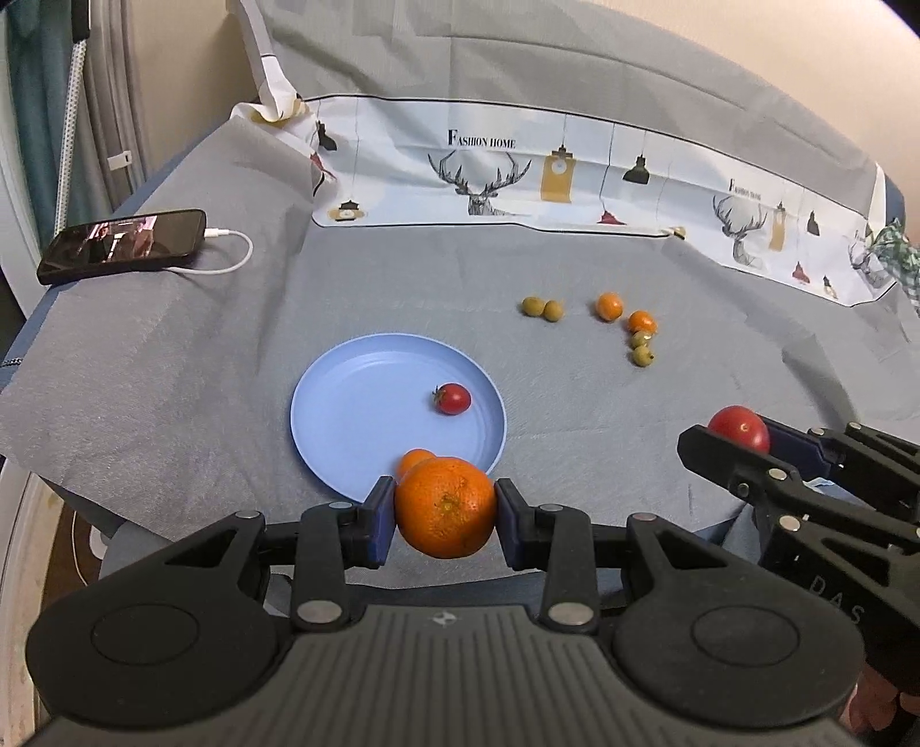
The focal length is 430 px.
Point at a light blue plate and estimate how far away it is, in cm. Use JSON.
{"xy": [362, 405], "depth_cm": 40.8}
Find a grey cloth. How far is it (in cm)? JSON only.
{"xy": [148, 397], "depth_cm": 23.3}
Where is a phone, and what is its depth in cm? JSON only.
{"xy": [158, 239], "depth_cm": 28.5}
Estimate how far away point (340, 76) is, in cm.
56.5
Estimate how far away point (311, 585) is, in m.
0.068
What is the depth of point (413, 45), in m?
0.549
